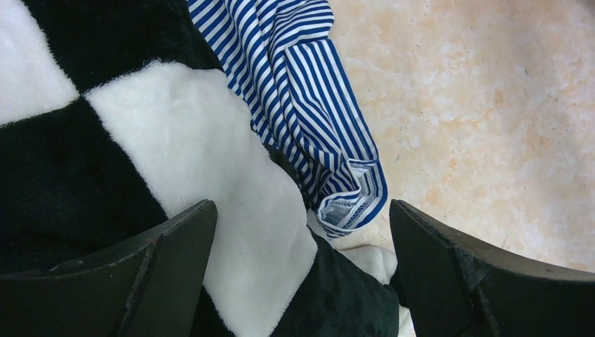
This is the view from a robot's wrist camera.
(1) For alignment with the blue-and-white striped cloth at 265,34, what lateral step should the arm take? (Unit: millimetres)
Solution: left 39 millimetres
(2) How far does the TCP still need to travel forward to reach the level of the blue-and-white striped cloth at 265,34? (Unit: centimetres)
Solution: ~22.8 centimetres
